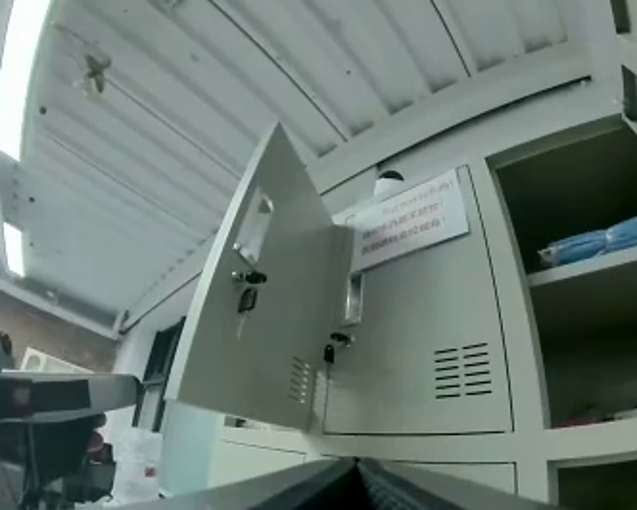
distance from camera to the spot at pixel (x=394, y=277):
43.8 cm
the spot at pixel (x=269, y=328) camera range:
34.4 cm
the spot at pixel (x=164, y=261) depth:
295.8 cm
